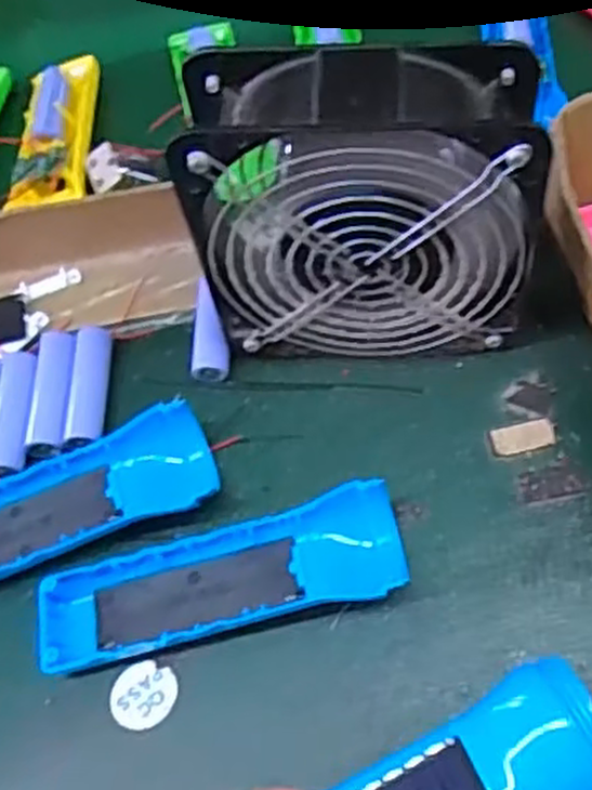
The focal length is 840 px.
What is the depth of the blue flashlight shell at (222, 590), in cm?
36.8
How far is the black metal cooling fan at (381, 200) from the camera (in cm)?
38.6
